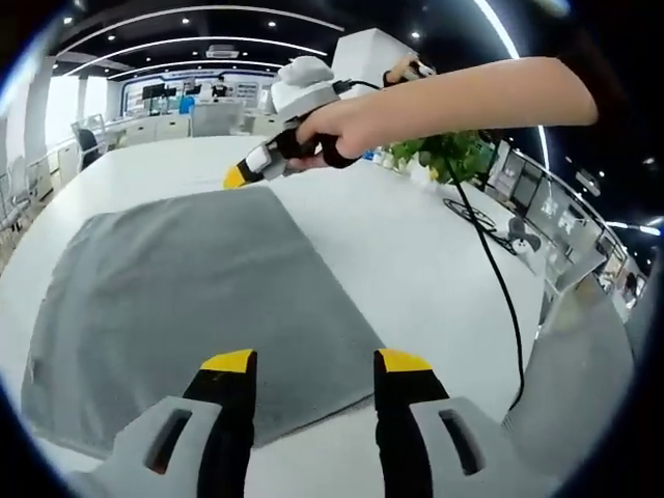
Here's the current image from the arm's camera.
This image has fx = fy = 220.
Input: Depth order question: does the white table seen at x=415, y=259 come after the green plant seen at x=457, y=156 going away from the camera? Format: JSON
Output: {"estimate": false}
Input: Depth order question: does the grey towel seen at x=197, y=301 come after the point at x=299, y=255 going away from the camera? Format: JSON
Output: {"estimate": false}
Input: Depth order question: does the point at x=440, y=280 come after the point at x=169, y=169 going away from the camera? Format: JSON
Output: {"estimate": false}
